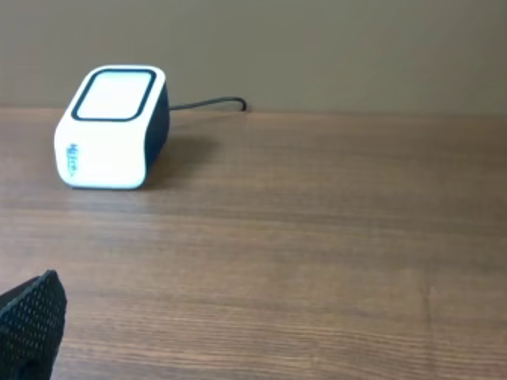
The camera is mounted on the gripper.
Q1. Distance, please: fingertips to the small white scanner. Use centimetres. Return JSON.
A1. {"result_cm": 41.9}

